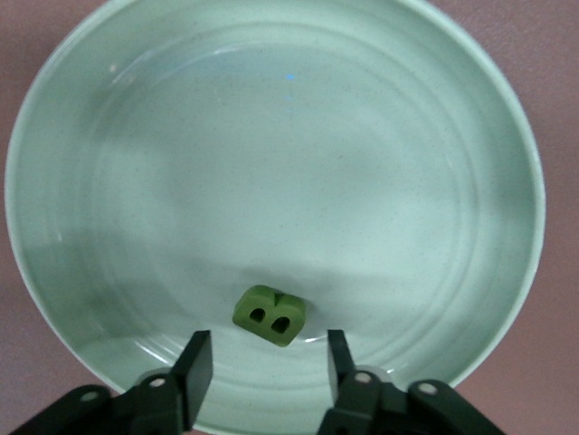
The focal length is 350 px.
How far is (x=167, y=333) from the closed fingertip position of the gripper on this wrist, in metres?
0.051

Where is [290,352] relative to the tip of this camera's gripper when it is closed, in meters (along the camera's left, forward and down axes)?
(-0.010, 0.012, 0.007)

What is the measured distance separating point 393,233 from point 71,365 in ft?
0.611

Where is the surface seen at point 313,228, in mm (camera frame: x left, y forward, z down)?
(-9, 150, 4)

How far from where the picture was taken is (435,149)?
0.133 meters

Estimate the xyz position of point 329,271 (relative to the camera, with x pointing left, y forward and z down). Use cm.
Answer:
(-1.7, 15.7, 2.3)

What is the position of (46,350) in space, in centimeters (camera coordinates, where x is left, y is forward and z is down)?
(13.3, 18.8, 7.1)

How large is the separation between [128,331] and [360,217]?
0.121 metres

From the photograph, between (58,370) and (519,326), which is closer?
(519,326)

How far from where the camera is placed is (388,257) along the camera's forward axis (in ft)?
0.502

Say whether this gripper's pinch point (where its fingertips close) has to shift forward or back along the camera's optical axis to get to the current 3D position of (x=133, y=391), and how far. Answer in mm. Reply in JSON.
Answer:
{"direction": "back", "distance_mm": 51}

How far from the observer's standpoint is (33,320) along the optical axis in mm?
180

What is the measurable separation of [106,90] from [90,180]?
0.038 metres

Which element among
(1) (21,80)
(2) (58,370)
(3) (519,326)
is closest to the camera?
(1) (21,80)

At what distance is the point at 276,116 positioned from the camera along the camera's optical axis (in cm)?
13.2

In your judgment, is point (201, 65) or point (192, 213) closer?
point (201, 65)

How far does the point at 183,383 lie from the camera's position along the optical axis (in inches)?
4.67

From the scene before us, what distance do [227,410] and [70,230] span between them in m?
0.113

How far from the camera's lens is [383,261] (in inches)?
6.05

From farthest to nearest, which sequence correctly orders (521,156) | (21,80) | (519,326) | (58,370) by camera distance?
1. (58,370)
2. (519,326)
3. (21,80)
4. (521,156)

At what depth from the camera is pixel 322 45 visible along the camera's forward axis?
0.394ft

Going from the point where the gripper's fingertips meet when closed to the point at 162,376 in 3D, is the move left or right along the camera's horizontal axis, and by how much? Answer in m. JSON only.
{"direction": "left", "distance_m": 0.032}

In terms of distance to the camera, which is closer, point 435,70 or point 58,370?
point 435,70

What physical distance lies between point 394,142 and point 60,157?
12.5 cm

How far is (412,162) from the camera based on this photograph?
136mm

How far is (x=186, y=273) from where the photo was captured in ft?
0.524

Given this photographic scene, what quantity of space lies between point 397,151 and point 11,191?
0.142m
